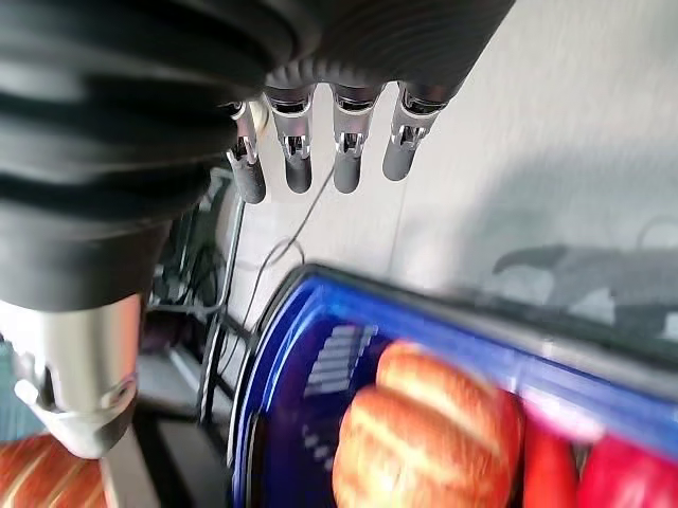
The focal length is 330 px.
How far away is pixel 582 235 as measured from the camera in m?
0.40

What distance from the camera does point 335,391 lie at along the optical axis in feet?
1.22

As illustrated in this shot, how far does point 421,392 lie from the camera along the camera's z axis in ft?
1.01

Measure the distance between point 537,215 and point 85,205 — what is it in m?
0.51

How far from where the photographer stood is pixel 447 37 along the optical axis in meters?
0.08

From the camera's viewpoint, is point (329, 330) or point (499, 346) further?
point (329, 330)

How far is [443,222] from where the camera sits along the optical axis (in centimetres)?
54.2

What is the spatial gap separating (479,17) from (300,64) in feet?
0.13

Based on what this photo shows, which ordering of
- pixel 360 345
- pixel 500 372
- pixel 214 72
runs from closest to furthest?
pixel 214 72
pixel 500 372
pixel 360 345

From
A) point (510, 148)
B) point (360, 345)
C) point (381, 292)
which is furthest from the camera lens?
point (510, 148)

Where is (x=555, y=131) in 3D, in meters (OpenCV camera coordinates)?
(0.297, -0.175, 0.430)

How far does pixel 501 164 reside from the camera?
0.48 metres

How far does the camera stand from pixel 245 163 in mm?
148

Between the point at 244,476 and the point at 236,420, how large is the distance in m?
0.05

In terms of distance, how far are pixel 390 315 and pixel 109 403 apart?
214mm

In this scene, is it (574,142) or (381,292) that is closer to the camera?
(381,292)

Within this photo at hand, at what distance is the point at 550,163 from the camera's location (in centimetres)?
43.3

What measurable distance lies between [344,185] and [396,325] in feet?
0.38

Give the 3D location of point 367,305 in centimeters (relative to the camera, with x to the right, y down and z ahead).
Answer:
(3.6, 3.0, 27.6)

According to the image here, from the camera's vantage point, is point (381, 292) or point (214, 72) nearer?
point (214, 72)

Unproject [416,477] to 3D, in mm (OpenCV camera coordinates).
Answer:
(76, 169, 272)

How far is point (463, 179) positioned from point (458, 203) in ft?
0.12

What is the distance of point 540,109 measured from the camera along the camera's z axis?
44.3cm
